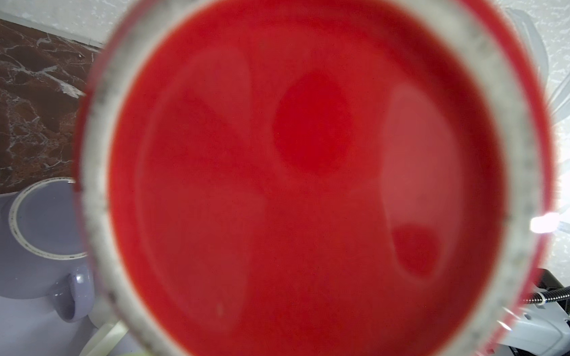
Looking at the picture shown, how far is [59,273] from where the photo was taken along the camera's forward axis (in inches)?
7.71

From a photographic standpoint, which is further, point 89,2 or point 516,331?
point 89,2

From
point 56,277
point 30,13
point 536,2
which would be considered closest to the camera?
point 56,277

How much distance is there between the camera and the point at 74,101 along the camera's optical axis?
0.339 m

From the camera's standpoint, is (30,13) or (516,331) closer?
(516,331)

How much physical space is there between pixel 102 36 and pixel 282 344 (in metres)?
0.599

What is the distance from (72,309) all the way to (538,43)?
2.923ft

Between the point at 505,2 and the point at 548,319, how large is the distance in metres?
0.603

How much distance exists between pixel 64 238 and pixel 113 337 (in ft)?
0.315

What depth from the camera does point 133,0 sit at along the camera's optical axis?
41.8cm

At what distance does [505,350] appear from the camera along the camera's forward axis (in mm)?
296

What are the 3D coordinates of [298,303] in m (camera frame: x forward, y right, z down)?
(0.056, 0.003, 0.029)

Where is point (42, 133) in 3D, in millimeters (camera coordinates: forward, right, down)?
(289, -310, -53)

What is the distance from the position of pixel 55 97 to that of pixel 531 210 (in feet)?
1.573

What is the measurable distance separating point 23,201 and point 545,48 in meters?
0.876

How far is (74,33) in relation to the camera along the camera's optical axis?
40.9 centimetres

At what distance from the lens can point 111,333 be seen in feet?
0.692

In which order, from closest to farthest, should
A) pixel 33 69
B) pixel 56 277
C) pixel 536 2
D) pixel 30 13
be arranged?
1. pixel 56 277
2. pixel 33 69
3. pixel 30 13
4. pixel 536 2

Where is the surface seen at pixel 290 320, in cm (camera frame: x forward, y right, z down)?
(7.9, 0.2, 4.6)

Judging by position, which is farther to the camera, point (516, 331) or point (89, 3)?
point (89, 3)

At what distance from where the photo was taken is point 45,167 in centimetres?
27.6

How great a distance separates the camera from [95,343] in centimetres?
21.6

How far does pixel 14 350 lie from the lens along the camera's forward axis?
0.658ft
